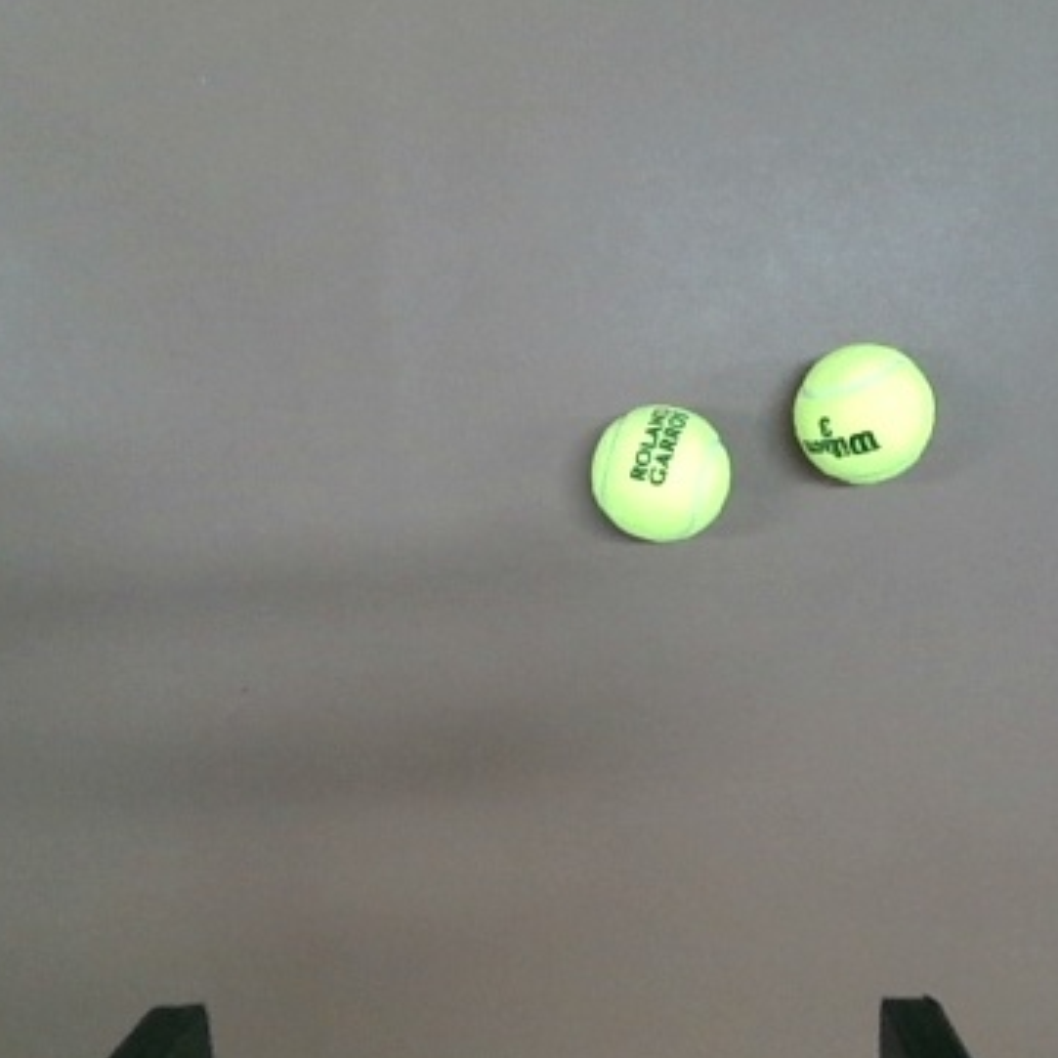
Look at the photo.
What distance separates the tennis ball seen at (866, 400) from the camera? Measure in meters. Roughly 0.534 meters
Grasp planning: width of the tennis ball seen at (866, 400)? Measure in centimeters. Roughly 6.5 centimeters
